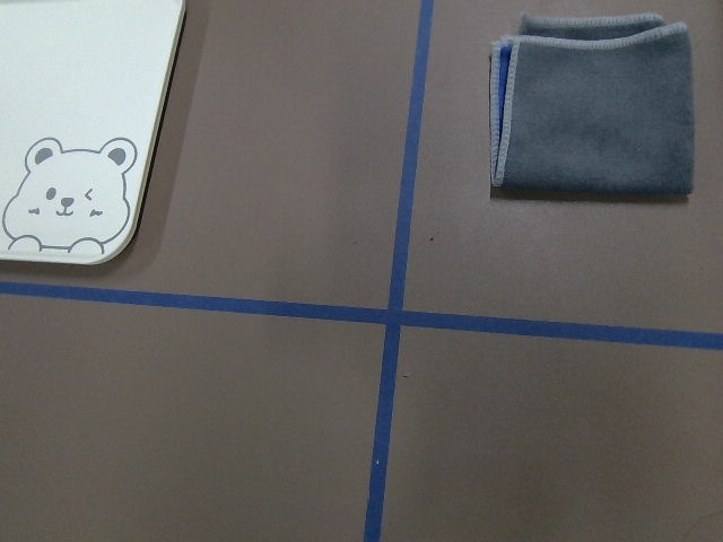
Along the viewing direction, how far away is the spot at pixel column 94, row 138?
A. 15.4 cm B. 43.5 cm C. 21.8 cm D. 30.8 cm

B

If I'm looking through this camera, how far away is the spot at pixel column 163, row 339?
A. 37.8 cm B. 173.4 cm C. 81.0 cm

A

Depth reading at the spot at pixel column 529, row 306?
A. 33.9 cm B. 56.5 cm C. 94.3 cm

A

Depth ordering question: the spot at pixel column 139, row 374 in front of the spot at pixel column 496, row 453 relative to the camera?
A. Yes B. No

B

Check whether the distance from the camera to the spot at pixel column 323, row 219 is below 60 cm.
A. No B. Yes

B

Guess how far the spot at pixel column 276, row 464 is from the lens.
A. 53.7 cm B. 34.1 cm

B

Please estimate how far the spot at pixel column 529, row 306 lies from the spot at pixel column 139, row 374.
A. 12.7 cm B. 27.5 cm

B

